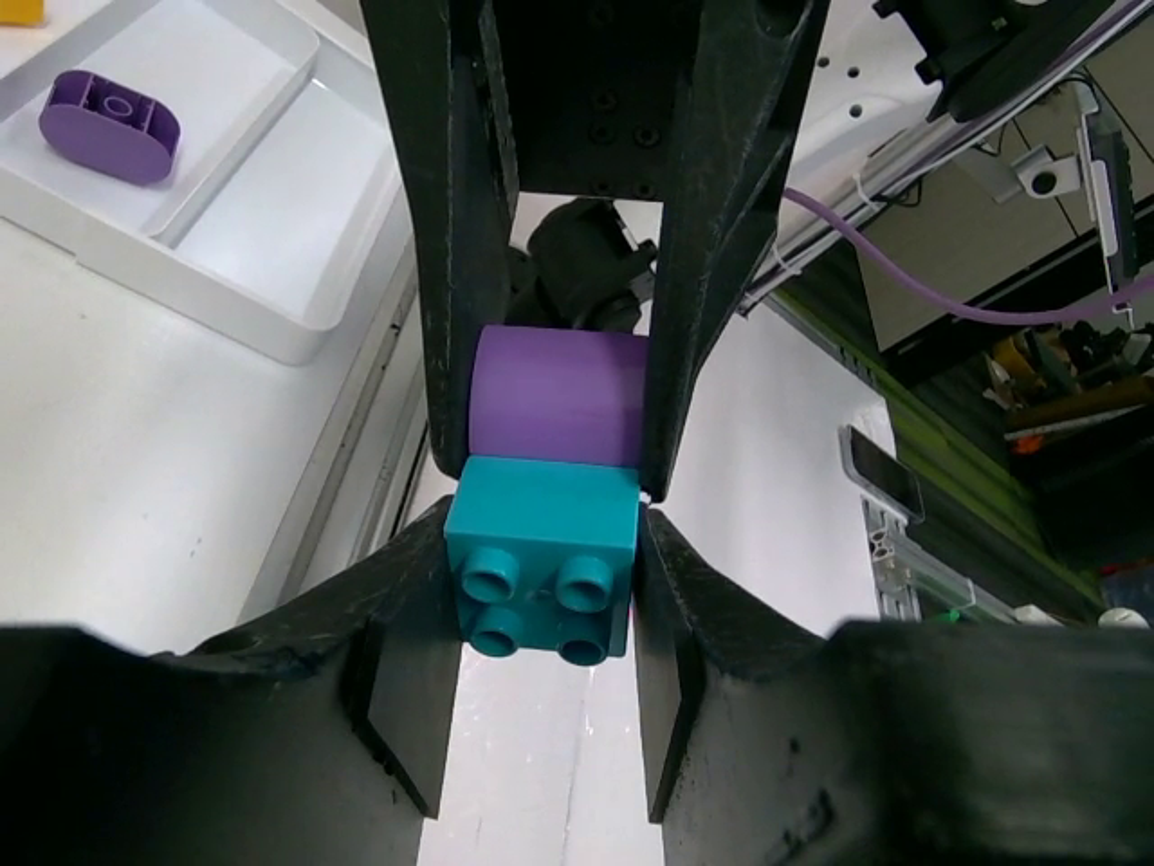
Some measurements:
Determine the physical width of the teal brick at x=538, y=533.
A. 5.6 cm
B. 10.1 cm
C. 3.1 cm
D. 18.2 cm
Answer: C.
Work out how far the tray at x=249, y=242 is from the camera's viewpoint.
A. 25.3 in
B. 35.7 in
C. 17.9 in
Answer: C.
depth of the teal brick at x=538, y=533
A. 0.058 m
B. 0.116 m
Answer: B.
